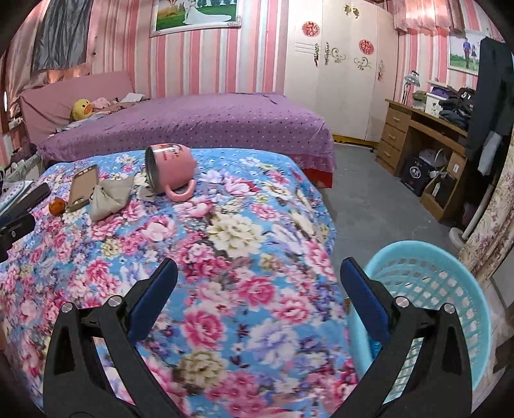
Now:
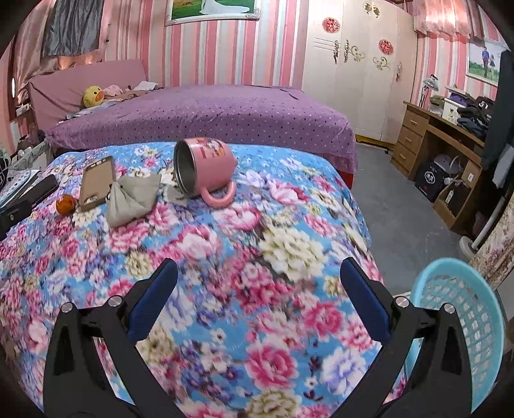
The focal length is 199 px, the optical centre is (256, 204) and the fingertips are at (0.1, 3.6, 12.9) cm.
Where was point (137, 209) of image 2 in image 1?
[113, 206]
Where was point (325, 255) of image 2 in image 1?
[263, 235]
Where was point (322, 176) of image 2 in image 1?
[278, 171]
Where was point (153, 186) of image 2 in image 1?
[128, 186]
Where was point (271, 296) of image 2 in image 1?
[210, 269]
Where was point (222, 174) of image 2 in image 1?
[182, 173]
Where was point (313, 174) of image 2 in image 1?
[268, 169]
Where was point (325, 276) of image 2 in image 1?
[261, 253]
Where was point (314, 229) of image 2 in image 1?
[257, 215]
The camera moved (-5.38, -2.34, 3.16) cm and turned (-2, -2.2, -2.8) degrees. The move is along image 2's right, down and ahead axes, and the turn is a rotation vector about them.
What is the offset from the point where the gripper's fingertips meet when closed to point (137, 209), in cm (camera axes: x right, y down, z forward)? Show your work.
Match in image 1: (113, 206)
Lens distortion: too large to triangulate
Depth by eye ≈ 21.3 cm
Right of the camera ≈ -14.7 cm
Down from the camera ≈ 0.6 cm
From the fingertips = (right, down, depth) - fingertips = (-14.7, 0.6, 21.3) - (0.1, 3.6, 12.9) = (-14.8, -3.0, 8.4) cm
Would the fingertips close on that exact spot? no
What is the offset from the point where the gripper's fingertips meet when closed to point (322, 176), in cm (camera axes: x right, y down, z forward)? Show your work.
Match in image 1: (278, 171)
Lens distortion: too large to triangulate
Depth by eye ≈ 31.7 cm
Right of the camera ≈ 11.0 cm
Down from the camera ≈ -4.7 cm
From the fingertips = (right, down, depth) - fingertips = (11.0, -4.7, 31.7) - (0.1, 3.6, 12.9) = (10.9, -8.3, 18.8) cm
Would the fingertips close on that exact spot? no
